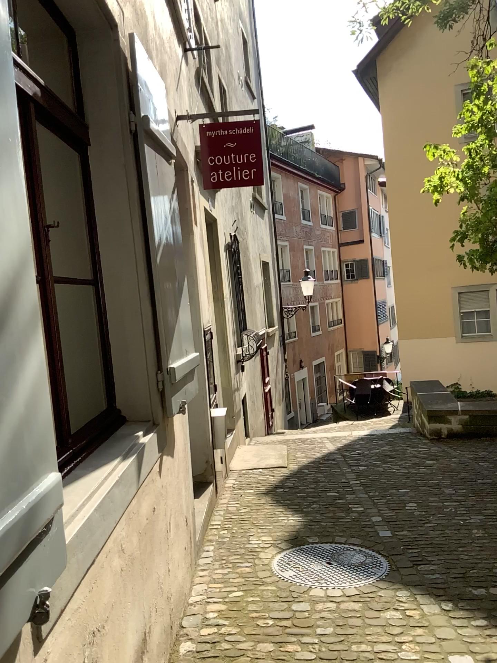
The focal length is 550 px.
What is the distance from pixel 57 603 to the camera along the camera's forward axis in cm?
124

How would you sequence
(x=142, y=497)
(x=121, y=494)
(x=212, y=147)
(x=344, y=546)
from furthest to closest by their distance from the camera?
1. (x=212, y=147)
2. (x=344, y=546)
3. (x=142, y=497)
4. (x=121, y=494)

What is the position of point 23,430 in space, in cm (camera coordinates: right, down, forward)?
(-43, 19, 105)

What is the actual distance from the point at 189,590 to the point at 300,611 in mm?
658

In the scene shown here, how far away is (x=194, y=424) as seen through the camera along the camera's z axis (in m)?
4.75

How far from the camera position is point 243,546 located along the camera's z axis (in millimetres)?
3654

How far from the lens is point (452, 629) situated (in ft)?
8.24

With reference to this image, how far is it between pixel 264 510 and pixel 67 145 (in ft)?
10.3

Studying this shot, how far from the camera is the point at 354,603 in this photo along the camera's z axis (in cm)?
281

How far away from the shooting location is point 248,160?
4023mm

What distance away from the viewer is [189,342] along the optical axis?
15.2ft

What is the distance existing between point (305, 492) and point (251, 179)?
2.70m

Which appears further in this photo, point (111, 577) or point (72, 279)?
point (72, 279)

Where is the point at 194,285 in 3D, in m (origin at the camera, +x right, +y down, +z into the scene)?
(-0.47, -0.38, 4.66)

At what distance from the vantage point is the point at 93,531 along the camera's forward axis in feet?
5.10

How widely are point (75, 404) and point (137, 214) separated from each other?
35.3 inches

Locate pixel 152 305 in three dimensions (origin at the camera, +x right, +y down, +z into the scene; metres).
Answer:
(-0.45, -0.11, 2.55)

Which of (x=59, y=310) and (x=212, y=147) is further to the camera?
(x=212, y=147)

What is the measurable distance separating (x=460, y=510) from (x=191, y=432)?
2.21m

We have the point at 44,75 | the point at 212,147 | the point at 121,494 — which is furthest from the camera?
the point at 212,147

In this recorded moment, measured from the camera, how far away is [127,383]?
2.49 meters

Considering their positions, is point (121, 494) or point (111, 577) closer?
point (111, 577)

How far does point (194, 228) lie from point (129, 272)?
2.26 metres
